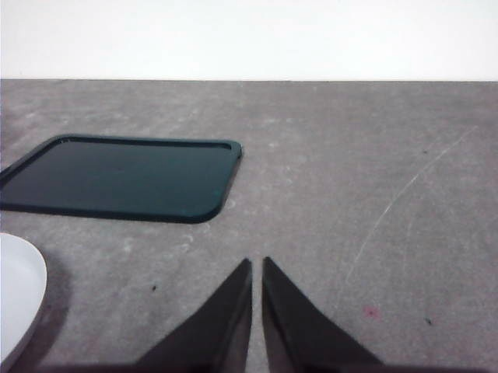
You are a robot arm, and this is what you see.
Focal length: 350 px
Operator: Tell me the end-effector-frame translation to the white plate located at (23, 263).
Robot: You'd move 18.6 cm left, 8.9 cm down and 13.7 cm forward.
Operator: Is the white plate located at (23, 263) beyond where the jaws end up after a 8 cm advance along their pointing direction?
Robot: Yep.
